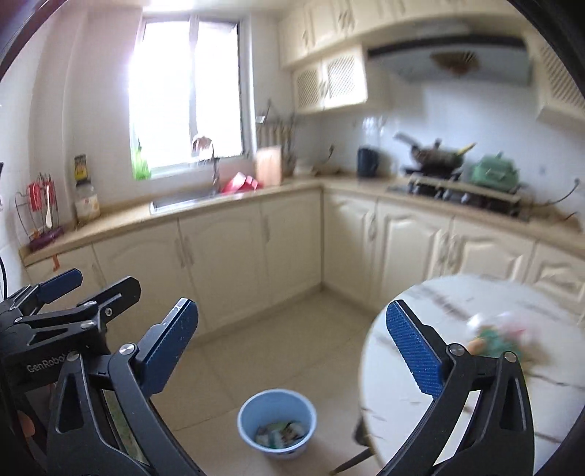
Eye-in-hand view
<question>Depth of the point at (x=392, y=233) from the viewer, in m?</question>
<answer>Approximately 1.030 m.</answer>
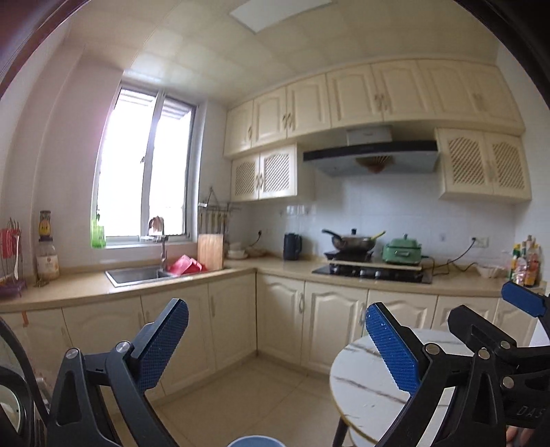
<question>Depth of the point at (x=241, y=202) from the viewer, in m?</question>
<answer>Approximately 2.196 m.</answer>
